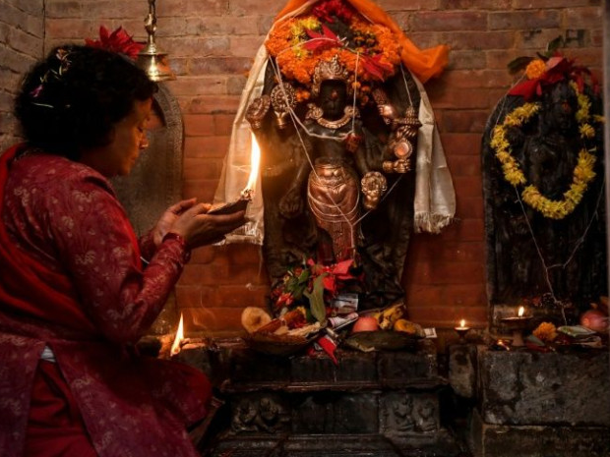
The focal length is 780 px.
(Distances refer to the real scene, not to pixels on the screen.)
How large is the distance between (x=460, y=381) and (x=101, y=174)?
7.67 ft

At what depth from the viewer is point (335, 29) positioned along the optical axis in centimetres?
444

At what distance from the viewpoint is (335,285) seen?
4.27 meters

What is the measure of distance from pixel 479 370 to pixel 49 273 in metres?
2.39

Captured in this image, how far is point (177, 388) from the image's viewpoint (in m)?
2.76

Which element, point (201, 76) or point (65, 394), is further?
point (201, 76)

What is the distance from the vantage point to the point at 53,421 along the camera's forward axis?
91.8 inches

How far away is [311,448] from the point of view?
3799 millimetres

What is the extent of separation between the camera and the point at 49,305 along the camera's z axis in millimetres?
2326

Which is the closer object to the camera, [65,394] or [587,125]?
[65,394]

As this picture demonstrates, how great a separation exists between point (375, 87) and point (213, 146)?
1056mm

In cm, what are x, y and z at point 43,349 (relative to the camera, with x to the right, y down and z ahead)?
(-78, 36, 234)

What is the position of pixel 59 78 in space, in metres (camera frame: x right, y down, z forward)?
(-0.79, -0.48, 2.52)

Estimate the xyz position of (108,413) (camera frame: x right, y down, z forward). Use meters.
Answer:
(-0.59, 0.56, 2.35)

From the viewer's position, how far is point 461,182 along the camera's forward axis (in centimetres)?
463

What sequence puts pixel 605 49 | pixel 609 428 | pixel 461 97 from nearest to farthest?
pixel 605 49, pixel 609 428, pixel 461 97

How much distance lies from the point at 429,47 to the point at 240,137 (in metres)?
1.25

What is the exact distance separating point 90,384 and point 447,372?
2.42 meters

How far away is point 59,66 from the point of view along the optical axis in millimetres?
2542

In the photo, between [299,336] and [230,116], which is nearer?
[299,336]

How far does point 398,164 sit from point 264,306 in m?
1.23

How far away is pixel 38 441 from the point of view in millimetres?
2291

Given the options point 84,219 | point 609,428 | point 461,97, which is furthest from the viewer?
point 461,97
